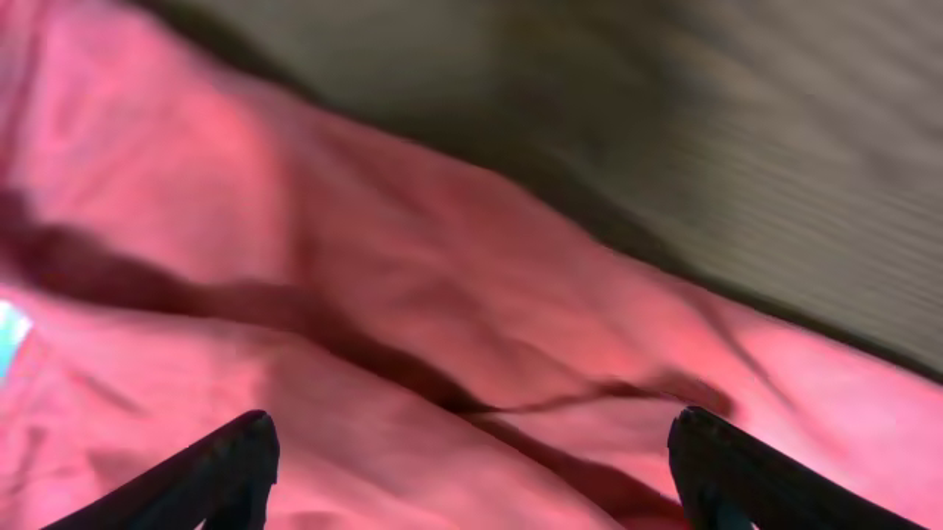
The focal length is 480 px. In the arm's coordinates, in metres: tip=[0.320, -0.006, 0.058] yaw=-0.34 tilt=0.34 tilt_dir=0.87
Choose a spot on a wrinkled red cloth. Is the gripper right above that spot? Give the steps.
Wrinkled red cloth: at (267, 262)
Where the gripper would land: (446, 336)
Offset right in the image: about -0.057 m
Offset up in the image: about 0.026 m
Image right, in the arm's axes = (cos(yaw), sin(yaw)) = (cos(-0.34), sin(-0.34)) = (0.943, -0.333)
Image up, in the arm's axes = (-sin(yaw), cos(yaw)) = (0.333, 0.943)
Move = offset right * image right + offset up * image up = -0.057 * (0.943, -0.333) + 0.026 * (0.333, 0.943) = (-0.045, 0.043) m
Target = tip + move = (0.320, -0.006) + (-0.045, 0.043) = (0.275, 0.037) m
Distance to move = sqrt((-0.045)^2 + 0.043^2) = 0.062 m
Lined up (within 0.02 m)? 0.062 >= 0.02, so no
